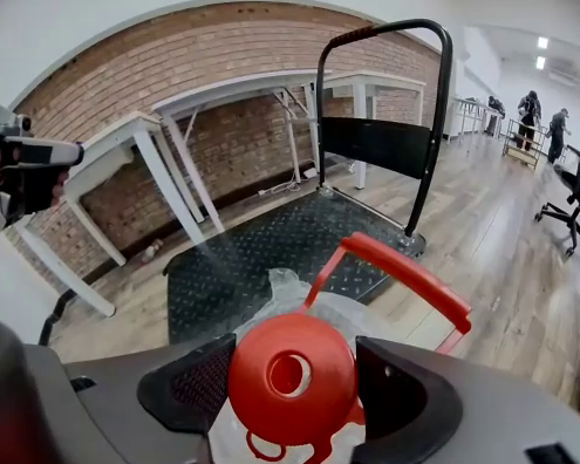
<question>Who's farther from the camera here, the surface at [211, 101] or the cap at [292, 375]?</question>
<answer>The surface at [211, 101] is further.</answer>
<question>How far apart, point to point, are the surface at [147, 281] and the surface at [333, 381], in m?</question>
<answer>Approximately 1.23 m.</answer>
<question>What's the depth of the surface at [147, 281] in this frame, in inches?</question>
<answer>I'd estimate 35 in.</answer>
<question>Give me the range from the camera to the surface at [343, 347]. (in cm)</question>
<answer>Somewhere near 7 cm.</answer>
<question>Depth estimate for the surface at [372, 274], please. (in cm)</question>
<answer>48 cm, roughly.</answer>
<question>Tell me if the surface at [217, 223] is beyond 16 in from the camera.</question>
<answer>yes</answer>
